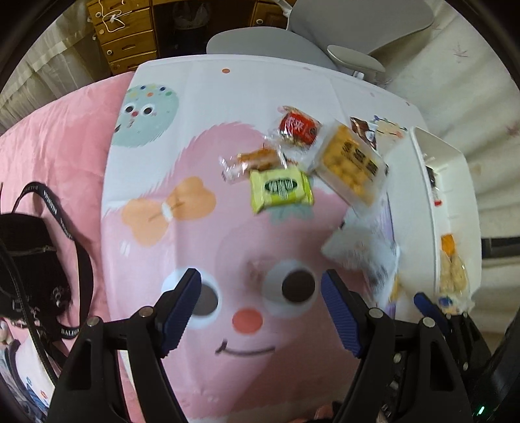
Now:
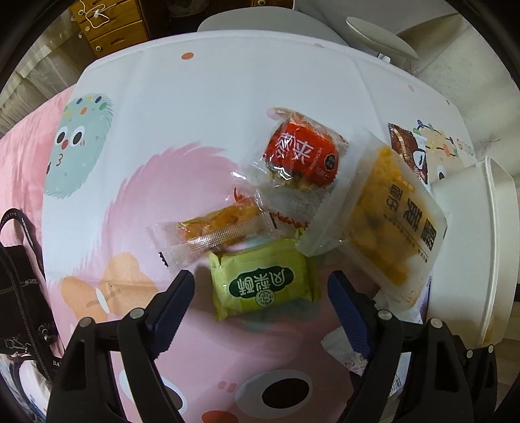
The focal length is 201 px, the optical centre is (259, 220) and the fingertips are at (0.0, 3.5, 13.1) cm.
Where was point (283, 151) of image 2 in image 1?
[288, 125]
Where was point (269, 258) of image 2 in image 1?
[284, 173]
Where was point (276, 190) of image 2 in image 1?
[285, 145]
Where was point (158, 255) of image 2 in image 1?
[220, 174]
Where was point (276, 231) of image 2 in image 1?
[286, 164]
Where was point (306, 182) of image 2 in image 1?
[300, 141]
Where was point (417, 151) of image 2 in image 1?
[368, 131]
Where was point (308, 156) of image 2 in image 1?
[301, 128]
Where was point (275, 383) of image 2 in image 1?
[291, 273]
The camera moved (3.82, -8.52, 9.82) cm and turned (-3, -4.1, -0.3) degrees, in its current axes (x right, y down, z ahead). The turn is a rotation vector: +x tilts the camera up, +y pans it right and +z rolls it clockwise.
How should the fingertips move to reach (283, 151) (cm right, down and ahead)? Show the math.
Same point in image 1: (288, 125)
Lens distortion: too large to triangulate
Estimated depth ≈ 11.4 cm
Right of the camera ≈ 1.5 cm
Down from the camera ≈ -4.1 cm
Offset = (right, down, depth) - fingertips = (1.5, -4.1, 11.4) - (0.0, 3.5, 13.1) = (1.5, -7.6, -1.7) cm
Between the fingers? no
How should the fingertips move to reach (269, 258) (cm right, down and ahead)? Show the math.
Same point in image 1: (284, 173)
Lens distortion: small
With the camera's turn undone = (284, 173) rotated by (3, 4.1, 0.3) degrees = (300, 161)
Disparity in y = 161 - 258 = -97 px
Pixels from centre = 161 - 220 = -59 px
Depth = (focal length * move down - pixels from centre * move ahead) / disparity = (201 * (-8.52) - (-59) * 9.82) / (-97) = (-1712.52 - (-579.38)) / (-97) = -1133.14 / (-97) = 11.7 cm
Right of the camera = (x - centre x) * depth / focal length = (269 - 259) * 11.7 / 201 = 0.6 cm
Down from the camera = (y - centre y) * depth / focal length = (258 - 220) * 11.7 / 201 = 2.2 cm
Offset = (right, down, depth) - fingertips = (0.6, 2.2, 11.7) - (0.0, 3.5, 13.1) = (0.6, -1.3, -1.4) cm
Between the fingers? maybe
